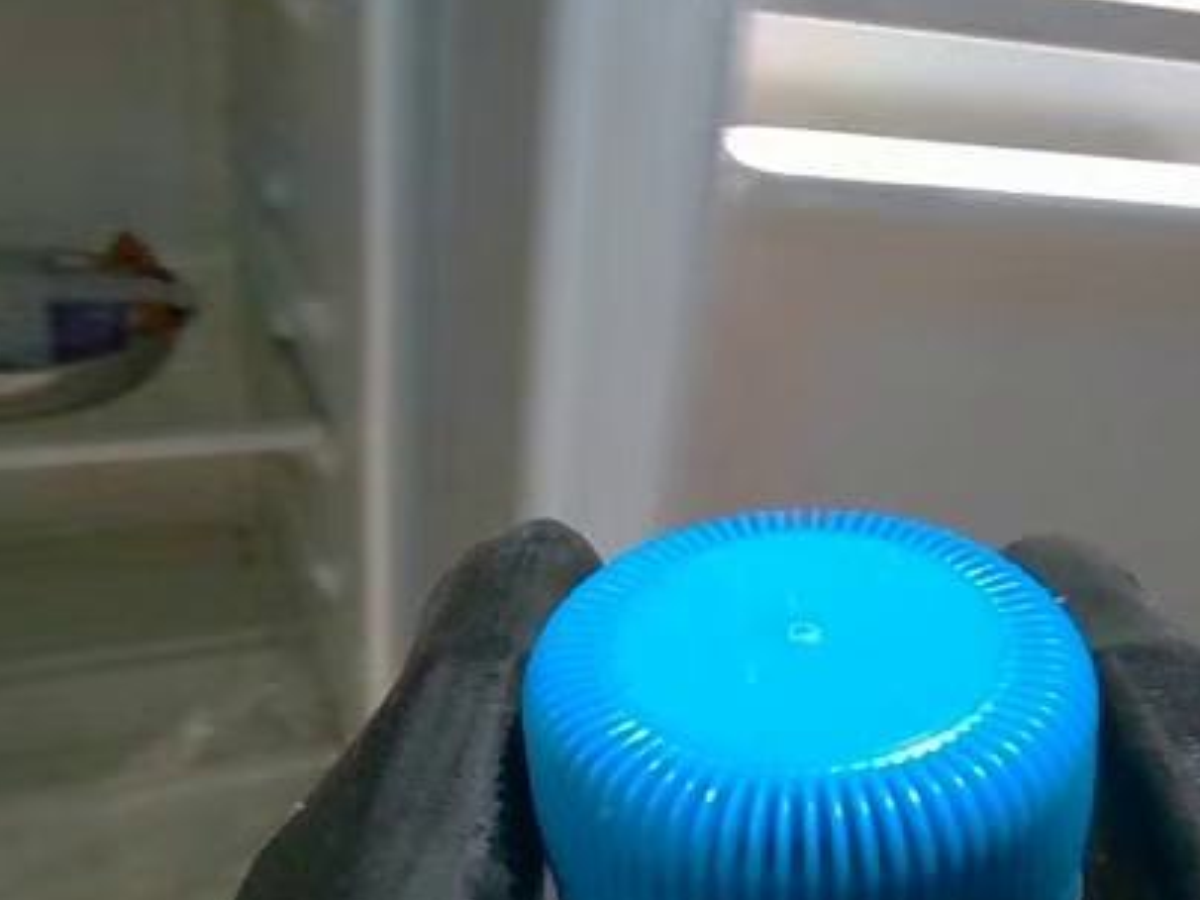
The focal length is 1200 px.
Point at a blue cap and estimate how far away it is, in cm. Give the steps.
Position in the image: (812, 726)
Edge pixels: (533, 784), (1091, 784)
Apparent size = 1091 − 533 = 558 px
True size ≈ 3.1 cm
Depth = focal length × true size ÷ apparent size = 1200 × 3.1 ÷ 558 = 6.7 cm
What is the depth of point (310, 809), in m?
0.065
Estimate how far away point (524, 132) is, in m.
0.316
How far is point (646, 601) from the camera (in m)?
0.074
